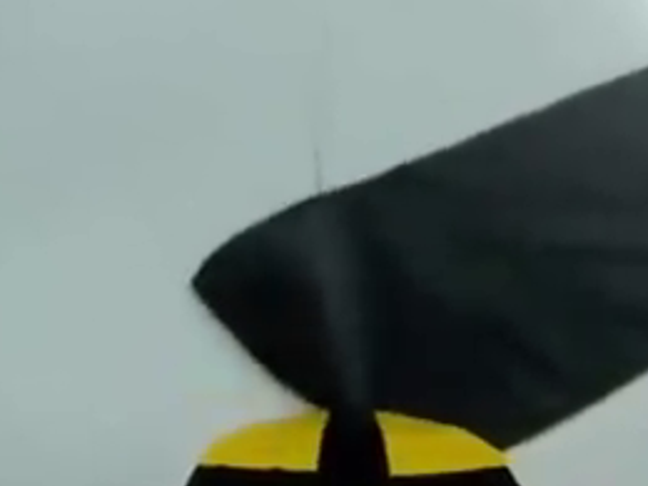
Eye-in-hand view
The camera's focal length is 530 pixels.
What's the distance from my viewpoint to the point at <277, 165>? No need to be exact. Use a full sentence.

From where the picture was taken, the point at <277, 165> is about 17cm away.

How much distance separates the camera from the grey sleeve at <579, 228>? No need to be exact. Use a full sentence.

The distance between the lens and the grey sleeve at <579, 228> is 16cm.

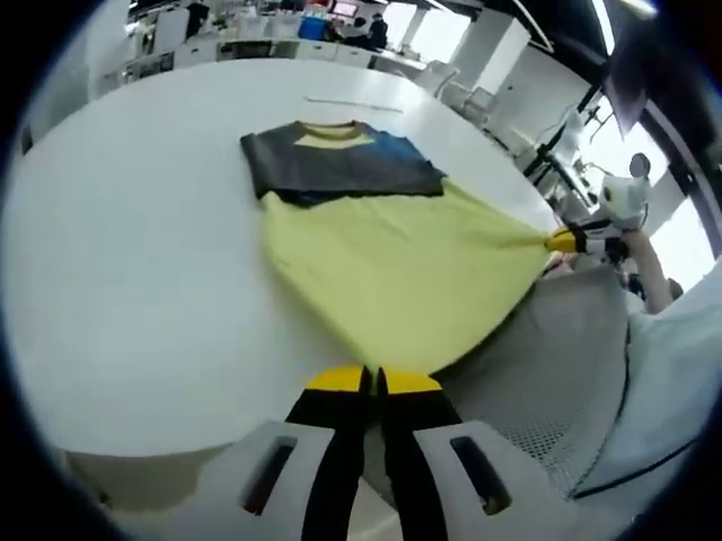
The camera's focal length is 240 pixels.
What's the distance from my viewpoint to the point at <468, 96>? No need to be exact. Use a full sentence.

From where the picture was taken, the point at <468, 96> is about 283cm away.

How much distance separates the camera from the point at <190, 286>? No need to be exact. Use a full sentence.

The distance between the lens and the point at <190, 286> is 17cm.

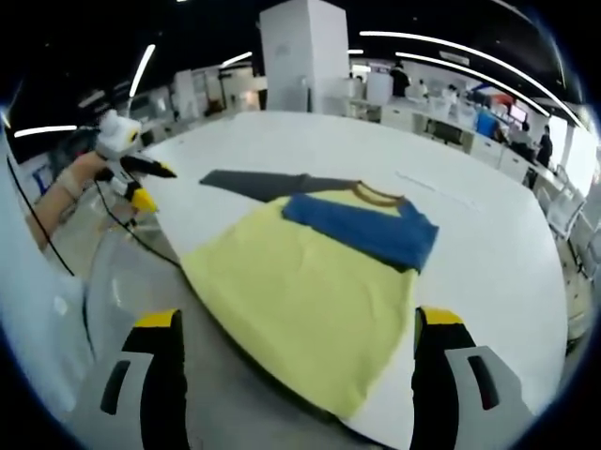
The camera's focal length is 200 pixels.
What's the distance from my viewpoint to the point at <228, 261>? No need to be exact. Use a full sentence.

From where the picture was taken, the point at <228, 261> is about 33cm away.

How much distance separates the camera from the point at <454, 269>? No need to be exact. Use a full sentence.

The distance between the lens and the point at <454, 269> is 27cm.

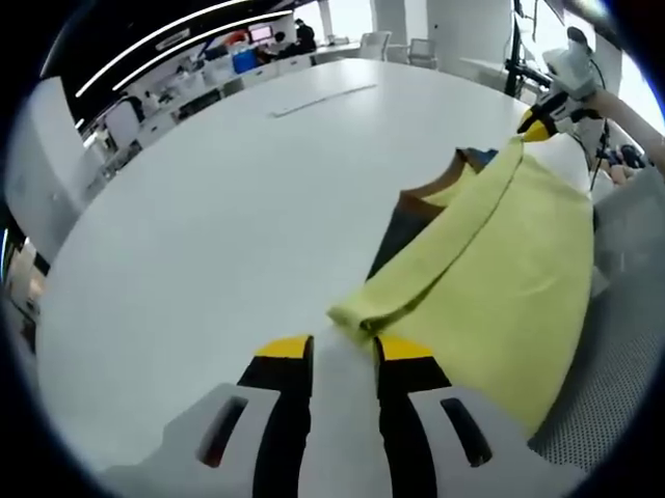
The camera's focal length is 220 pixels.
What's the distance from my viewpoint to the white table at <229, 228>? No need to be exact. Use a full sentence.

From where the picture was taken, the white table at <229, 228> is about 21cm away.

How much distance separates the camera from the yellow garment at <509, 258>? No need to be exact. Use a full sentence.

The distance between the lens and the yellow garment at <509, 258> is 14cm.

